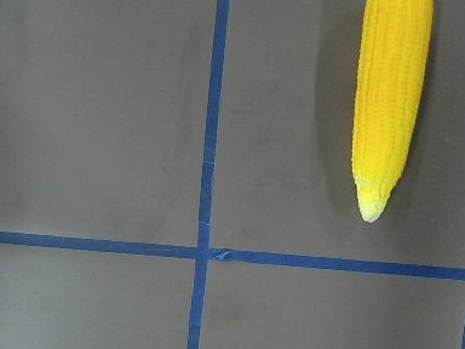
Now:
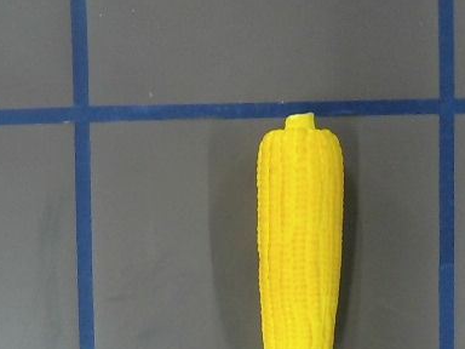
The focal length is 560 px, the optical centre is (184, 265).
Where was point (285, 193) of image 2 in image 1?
[388, 27]
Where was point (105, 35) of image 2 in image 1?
out of view
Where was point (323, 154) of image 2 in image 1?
[421, 0]
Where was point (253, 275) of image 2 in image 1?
[347, 105]
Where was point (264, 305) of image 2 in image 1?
[358, 119]
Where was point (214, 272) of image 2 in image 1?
[317, 98]
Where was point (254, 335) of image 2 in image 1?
[342, 152]
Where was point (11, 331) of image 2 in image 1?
[153, 129]
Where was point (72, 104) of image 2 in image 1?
out of view
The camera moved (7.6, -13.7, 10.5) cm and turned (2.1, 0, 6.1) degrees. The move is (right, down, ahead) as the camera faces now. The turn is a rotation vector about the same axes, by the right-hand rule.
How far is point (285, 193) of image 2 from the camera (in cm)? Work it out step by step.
Same point in image 1: (388, 27)
Lens distortion: small
Corrected for the turn = (388, 27) rotated by (-2.1, 0, -6.1) degrees = (360, 31)
Disparity in y = 31 − 193 = -162 px
Pixels from centre = 31 − 265 = -234 px
Depth = (focal length × move down − pixels from centre × move ahead) ÷ disparity = (560 × (-13.7) − (-234) × 10.5) ÷ (-162) = (-7672 − (-2457)) ÷ (-162) = -5215 ÷ (-162) = 32.2 cm
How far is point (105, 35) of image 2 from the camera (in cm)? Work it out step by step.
Same point in image 1: out of view, so can't triangulate
Estimated depth ≈ 35.5 cm
